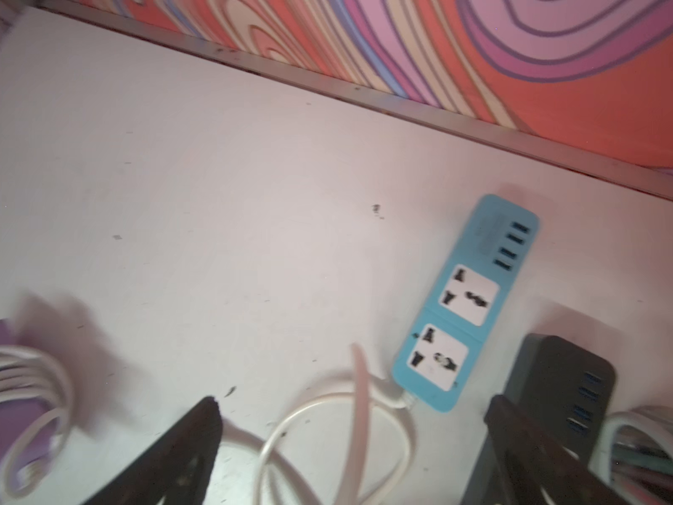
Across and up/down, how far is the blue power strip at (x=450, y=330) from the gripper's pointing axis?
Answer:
right by 7.4 centimeters; down by 5.8 centimeters
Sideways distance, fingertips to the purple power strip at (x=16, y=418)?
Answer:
left by 26.5 centimeters
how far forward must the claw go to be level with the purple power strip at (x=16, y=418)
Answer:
7.9 centimeters
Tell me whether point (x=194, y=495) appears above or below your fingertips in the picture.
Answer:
below
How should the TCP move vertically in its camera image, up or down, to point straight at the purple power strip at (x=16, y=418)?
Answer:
down
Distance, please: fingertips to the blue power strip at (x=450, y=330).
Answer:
14.1 centimeters
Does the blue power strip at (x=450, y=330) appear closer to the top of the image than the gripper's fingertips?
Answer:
yes
